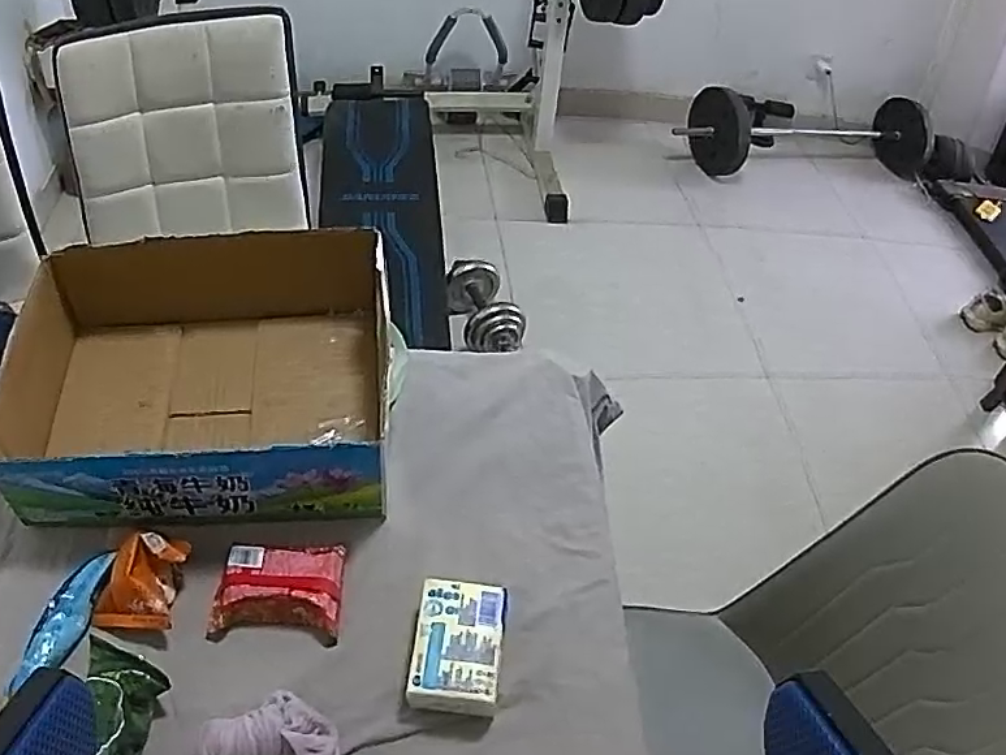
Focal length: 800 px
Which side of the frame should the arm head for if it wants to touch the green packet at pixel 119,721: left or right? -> Left.
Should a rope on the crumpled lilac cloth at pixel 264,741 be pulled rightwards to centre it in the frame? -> Yes.
